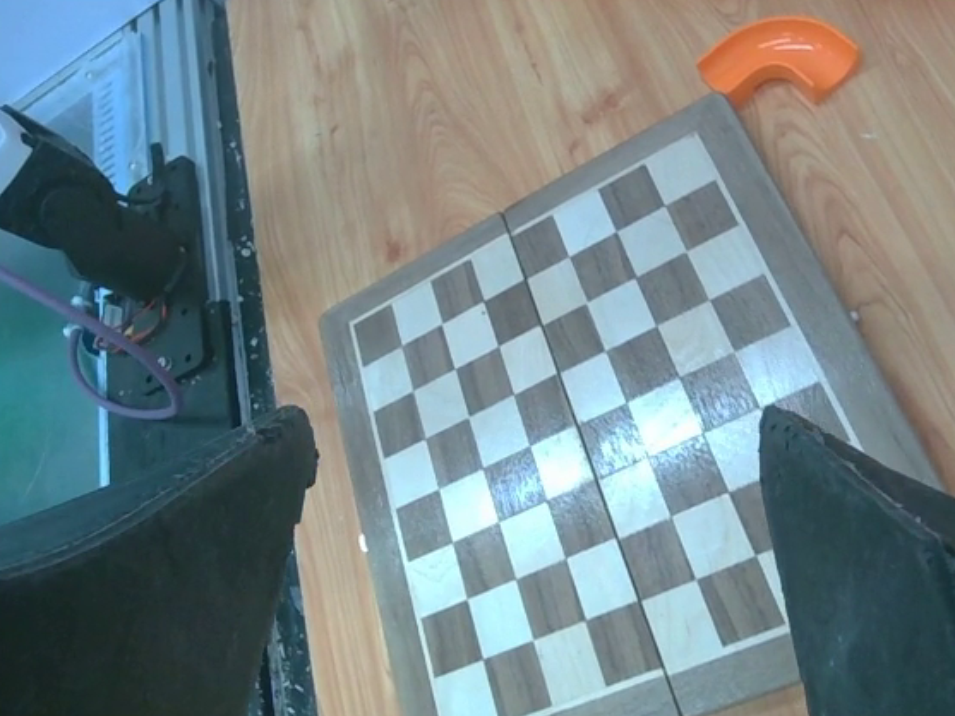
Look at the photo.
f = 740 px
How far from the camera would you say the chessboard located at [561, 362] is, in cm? 39.9
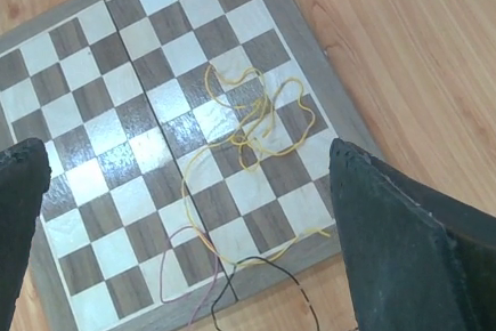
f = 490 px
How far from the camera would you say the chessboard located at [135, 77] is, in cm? 41.1
